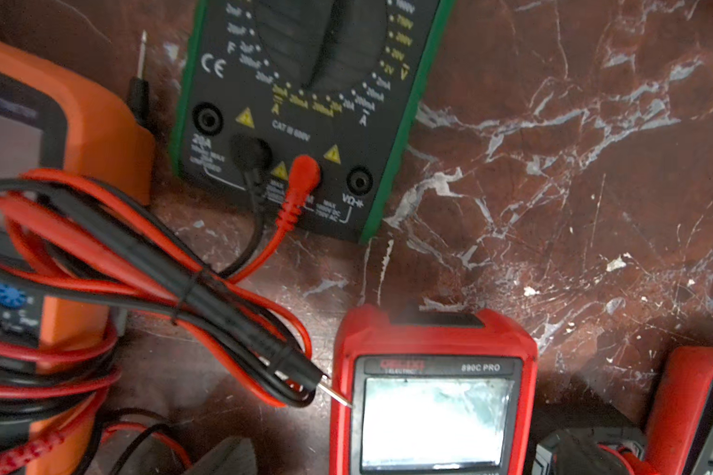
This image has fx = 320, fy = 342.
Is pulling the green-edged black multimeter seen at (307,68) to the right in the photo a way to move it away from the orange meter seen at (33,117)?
yes
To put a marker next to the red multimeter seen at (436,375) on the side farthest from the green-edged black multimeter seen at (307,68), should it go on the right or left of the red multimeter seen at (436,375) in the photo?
right
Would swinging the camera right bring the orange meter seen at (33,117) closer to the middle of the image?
no
